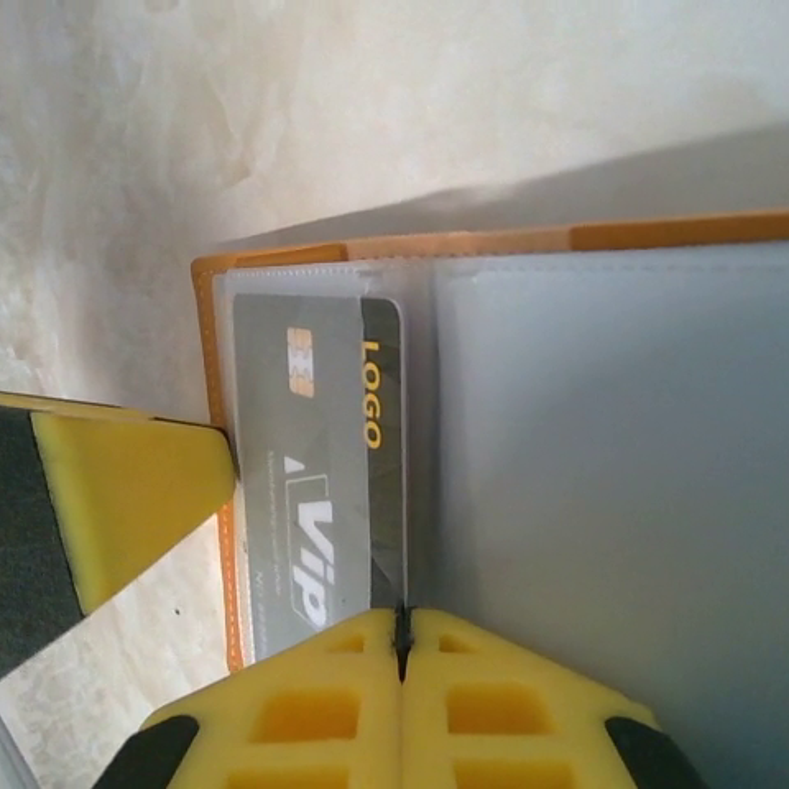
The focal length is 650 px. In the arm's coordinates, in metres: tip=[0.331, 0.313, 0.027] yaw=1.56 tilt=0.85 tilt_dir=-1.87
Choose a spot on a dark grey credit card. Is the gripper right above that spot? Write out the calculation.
Dark grey credit card: pixel (319, 493)
Going straight down, the gripper lands at: (438, 627)
Offset right in the picture ~ -0.031 m
Offset up in the picture ~ 0.013 m
Picture right, in the arm's axes = (cos(yaw), sin(yaw)) = (cos(1.56), sin(1.56)) = (0.011, 1.000)
Picture up, in the arm's axes = (-sin(yaw), cos(yaw)) = (-1.000, 0.011)
Move = offset right * picture right + offset up * picture up = -0.031 * (0.011, 1.000) + 0.013 * (-1.000, 0.011) = (-0.013, -0.031) m
Goal = tip + move = (0.331, 0.313) + (-0.013, -0.031) = (0.318, 0.282) m
Distance to move = sqrt((-0.013)**2 + (-0.031)**2) = 0.034 m
Lined up (within 0.02 m)? 0.034 >= 0.02, so no
